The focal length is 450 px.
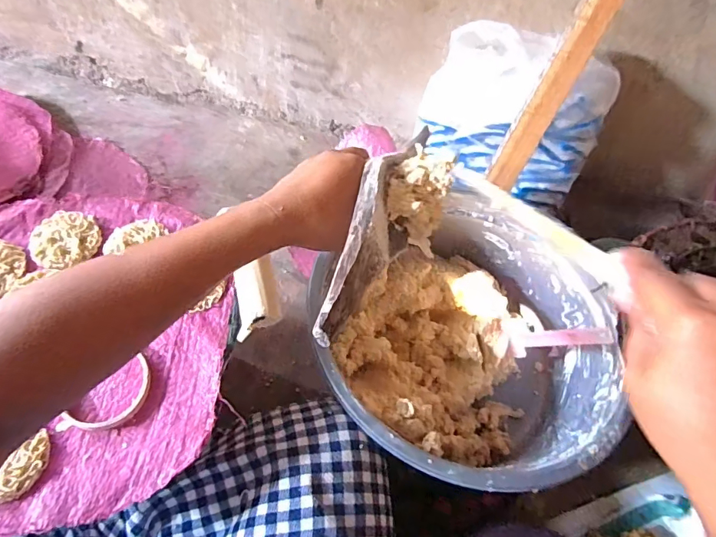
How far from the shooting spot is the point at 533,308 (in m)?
0.772

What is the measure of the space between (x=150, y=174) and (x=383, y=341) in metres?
0.617

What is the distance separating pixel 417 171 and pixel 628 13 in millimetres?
601

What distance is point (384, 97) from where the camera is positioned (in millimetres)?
878

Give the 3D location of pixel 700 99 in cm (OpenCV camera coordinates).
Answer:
(55.8, -27.7, 78.4)

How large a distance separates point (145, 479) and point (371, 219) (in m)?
0.317

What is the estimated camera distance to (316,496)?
44.0 cm

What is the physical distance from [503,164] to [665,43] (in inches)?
12.62

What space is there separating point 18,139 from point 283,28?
559 mm

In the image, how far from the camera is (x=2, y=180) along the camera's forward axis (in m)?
0.766

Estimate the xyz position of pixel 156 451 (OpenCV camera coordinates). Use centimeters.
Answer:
(-18.9, 17.0, 41.2)

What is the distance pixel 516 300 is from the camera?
31.28 inches

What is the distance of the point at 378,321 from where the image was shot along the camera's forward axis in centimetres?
67.9

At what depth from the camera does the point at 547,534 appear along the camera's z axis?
2.029 feet

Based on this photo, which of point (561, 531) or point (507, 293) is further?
point (507, 293)

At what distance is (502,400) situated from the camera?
734 mm

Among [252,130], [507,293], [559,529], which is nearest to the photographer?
[559,529]

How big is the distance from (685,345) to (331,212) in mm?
206

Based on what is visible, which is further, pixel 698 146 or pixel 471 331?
pixel 698 146

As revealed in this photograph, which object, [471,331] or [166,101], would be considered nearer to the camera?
[471,331]

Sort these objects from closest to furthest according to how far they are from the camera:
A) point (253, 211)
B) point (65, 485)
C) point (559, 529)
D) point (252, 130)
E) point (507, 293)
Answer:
point (253, 211)
point (65, 485)
point (559, 529)
point (507, 293)
point (252, 130)

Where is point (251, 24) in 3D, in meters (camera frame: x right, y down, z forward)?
(-0.197, -0.448, 0.824)

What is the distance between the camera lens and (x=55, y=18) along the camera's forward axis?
901 mm
